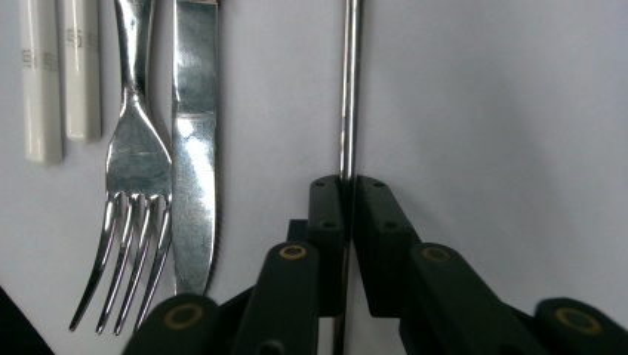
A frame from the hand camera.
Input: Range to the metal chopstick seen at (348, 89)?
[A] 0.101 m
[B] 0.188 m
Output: [A] 0.101 m
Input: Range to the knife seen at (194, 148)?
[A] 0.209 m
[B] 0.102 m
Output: [B] 0.102 m
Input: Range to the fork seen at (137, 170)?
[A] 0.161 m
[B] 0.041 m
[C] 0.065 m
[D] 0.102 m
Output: [D] 0.102 m
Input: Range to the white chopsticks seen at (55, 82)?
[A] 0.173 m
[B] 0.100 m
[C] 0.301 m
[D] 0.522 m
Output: [B] 0.100 m
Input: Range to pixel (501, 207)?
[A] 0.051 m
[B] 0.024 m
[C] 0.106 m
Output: [C] 0.106 m
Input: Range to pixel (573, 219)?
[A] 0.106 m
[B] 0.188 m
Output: [A] 0.106 m
